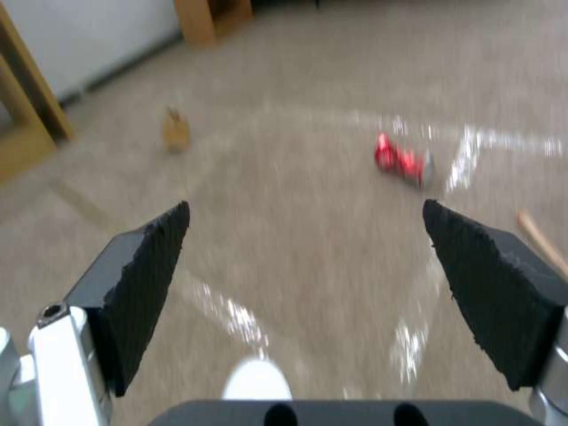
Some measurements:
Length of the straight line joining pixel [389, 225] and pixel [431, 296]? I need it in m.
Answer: 0.148 meters.
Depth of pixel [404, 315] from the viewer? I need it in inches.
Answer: 18.6 inches.
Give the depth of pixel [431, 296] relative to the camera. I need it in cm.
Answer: 48.2 centimeters.
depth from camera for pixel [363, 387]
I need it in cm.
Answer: 41.9 centimeters.
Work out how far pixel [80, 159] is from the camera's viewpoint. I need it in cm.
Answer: 118.0 centimeters.
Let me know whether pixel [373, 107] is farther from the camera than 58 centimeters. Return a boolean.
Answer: True
